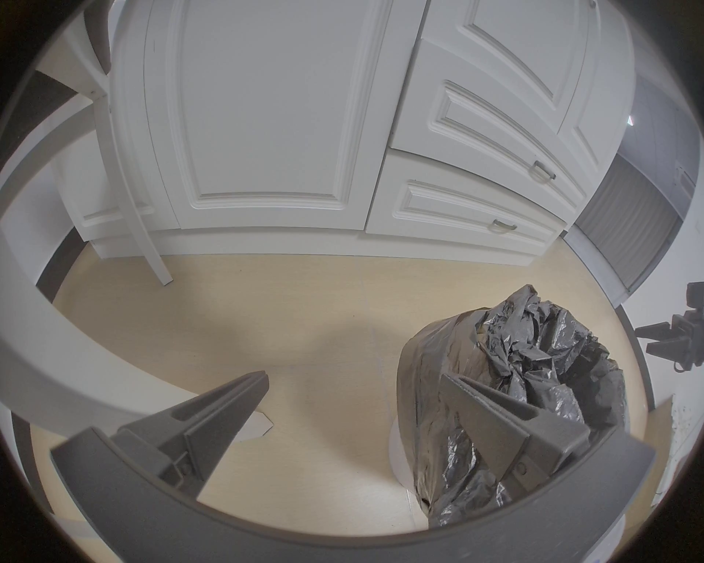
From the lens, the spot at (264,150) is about 0.245 m away.
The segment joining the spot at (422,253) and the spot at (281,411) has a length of 0.481 m.
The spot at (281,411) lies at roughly 0.237 m from the camera.
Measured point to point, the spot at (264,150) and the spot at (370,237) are 0.281 m apart.
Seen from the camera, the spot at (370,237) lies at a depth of 0.434 m.
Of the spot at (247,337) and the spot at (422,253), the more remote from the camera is the spot at (422,253).
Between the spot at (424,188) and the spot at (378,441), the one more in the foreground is the spot at (378,441).
